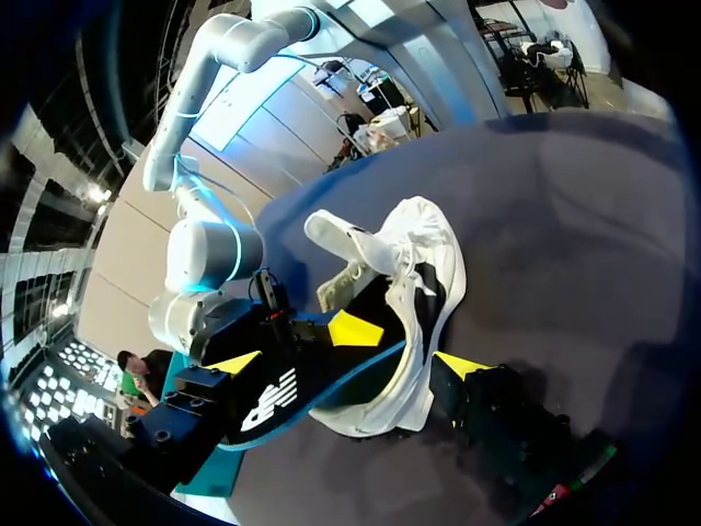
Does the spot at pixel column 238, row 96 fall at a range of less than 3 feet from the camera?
No
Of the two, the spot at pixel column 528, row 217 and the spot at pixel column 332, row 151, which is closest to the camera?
spot at pixel column 528, row 217
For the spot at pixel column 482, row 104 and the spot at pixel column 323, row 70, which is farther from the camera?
spot at pixel column 323, row 70
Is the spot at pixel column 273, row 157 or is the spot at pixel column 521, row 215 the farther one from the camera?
spot at pixel column 273, row 157
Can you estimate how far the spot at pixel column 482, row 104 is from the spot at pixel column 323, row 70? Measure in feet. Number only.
8.5
